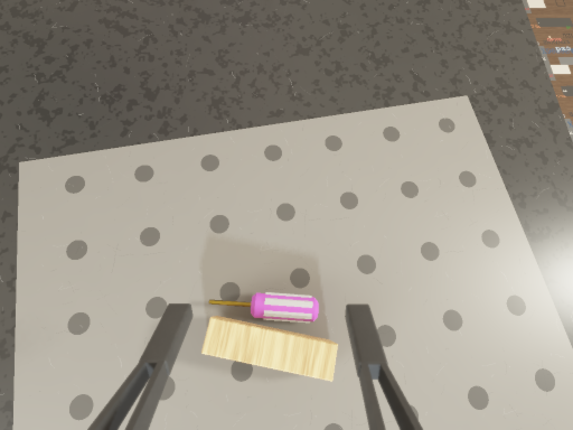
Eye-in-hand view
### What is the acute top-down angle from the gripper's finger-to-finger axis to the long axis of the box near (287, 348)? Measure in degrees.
About 11°

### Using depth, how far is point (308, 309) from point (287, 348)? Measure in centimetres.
About 3 cm

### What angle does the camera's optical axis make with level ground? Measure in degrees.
About 73°

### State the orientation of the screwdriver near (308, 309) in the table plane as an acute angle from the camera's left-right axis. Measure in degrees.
About 4°

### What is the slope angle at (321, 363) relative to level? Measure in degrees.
About 0°

